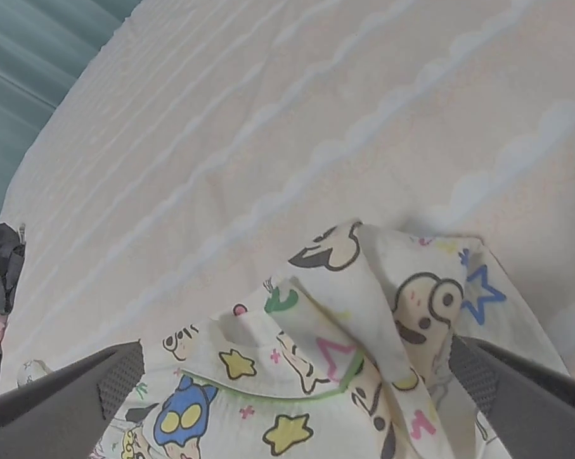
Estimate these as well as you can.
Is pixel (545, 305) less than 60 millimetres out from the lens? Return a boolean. False
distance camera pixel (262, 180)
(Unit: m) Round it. 0.24 metres.
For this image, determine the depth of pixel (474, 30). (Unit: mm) 168 millimetres.
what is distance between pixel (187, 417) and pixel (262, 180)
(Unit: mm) 162 millimetres.
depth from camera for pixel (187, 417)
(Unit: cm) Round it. 16 centimetres.
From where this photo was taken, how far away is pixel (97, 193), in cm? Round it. 44 centimetres.
